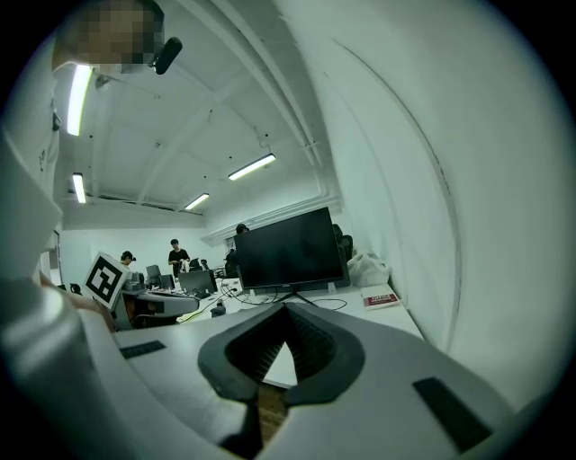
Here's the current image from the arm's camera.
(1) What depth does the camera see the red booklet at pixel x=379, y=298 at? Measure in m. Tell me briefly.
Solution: The depth is 0.4 meters.
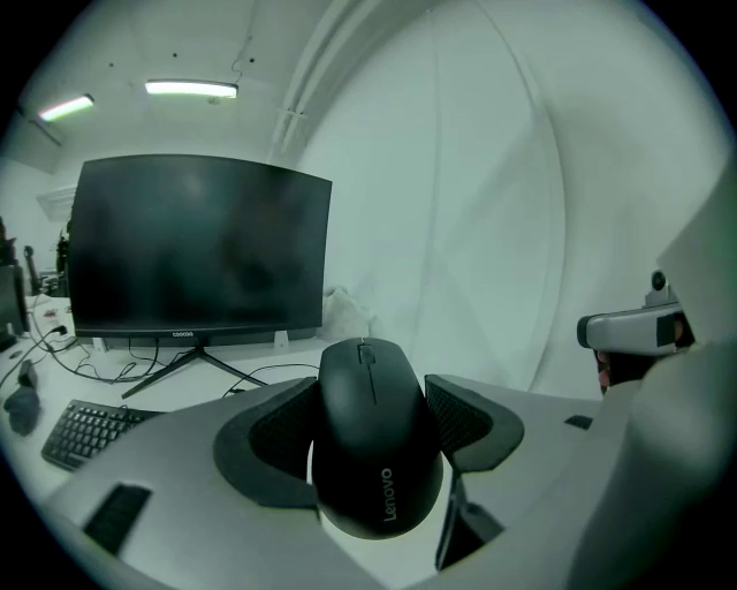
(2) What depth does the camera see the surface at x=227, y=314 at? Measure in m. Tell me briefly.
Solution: The depth is 0.3 meters.
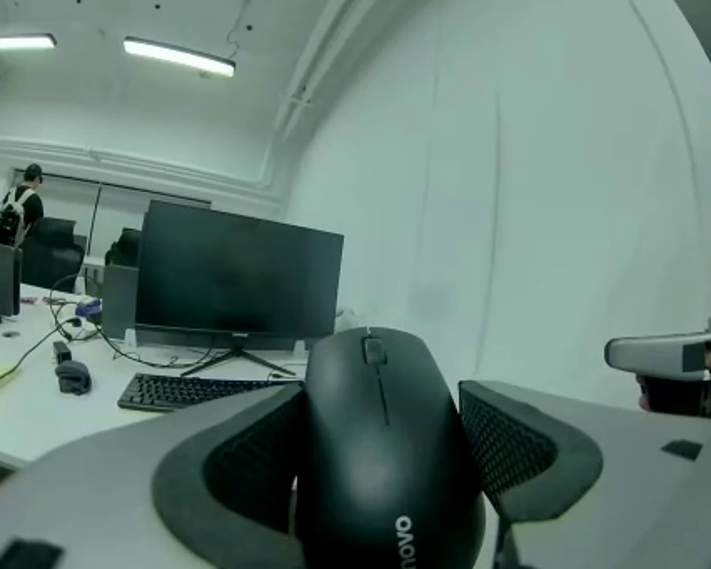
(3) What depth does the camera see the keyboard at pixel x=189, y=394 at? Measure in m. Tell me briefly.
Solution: The depth is 0.5 meters.
